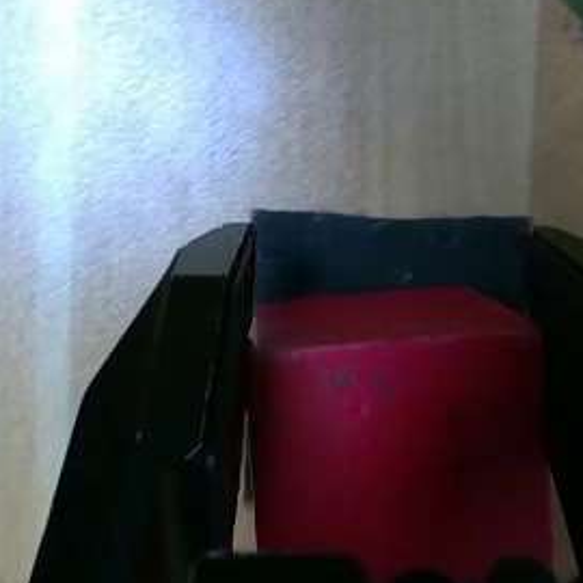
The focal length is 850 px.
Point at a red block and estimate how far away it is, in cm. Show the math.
Position in the image: (396, 402)
Opposite edges: (256, 445), (539, 432)
Size in the image = sqrt((539 - 256)**2 + (445 - 432)**2) = 283 px
Physical size ~ 3.7 cm
Distance = focal length * physical size / size in the image = 850 * 3.7 / 283 = 11.1 cm
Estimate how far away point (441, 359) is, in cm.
11.0
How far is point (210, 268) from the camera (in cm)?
10.9
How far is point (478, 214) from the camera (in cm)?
14.8
